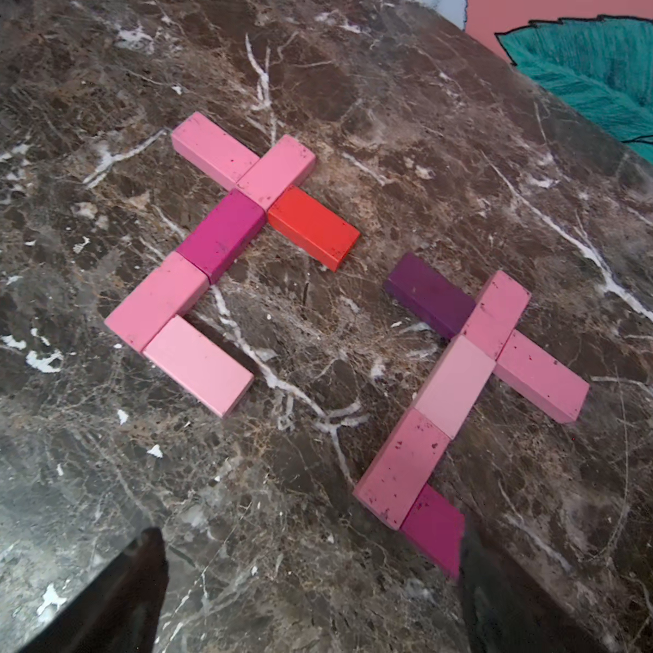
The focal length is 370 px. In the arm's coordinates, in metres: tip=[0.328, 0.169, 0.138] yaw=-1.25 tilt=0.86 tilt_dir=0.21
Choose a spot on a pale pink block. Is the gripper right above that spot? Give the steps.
Pale pink block: at (189, 357)
Going straight down, the gripper lands at: (283, 516)
Gap right in the picture: about -0.059 m
Gap up in the picture: about 0.082 m
Picture right, in the arm's axes = (cos(yaw), sin(yaw)) = (cos(-1.25), sin(-1.25)) = (0.315, -0.949)
Picture up, in the arm's axes = (-sin(yaw), cos(yaw)) = (0.949, 0.315)
Move = gap right * picture right + gap up * picture up = -0.059 * (0.315, -0.949) + 0.082 * (0.949, 0.315) = (0.059, 0.082) m
Goal = tip + move = (0.328, 0.169) + (0.059, 0.082) = (0.387, 0.251) m
Distance to move = sqrt(0.059^2 + 0.082^2) = 0.101 m
Lined up (within 0.02 m)? 0.101 >= 0.02, so no
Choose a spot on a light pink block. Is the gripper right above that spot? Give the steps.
Light pink block: at (450, 390)
Going straight down, the gripper lands at: (283, 516)
Gap right in the picture: about 0.103 m
Gap up in the picture: about 0.069 m
Picture right, in the arm's axes = (cos(yaw), sin(yaw)) = (cos(-1.25), sin(-1.25)) = (0.315, -0.949)
Picture up, in the arm's axes = (-sin(yaw), cos(yaw)) = (0.949, 0.315)
Move = gap right * picture right + gap up * picture up = 0.103 * (0.315, -0.949) + 0.069 * (0.949, 0.315) = (0.098, -0.076) m
Goal = tip + move = (0.328, 0.169) + (0.098, -0.076) = (0.426, 0.093) m
Distance to move = sqrt(0.098^2 + (-0.076)^2) = 0.124 m
Lined up (within 0.02 m)? 0.124 >= 0.02, so no
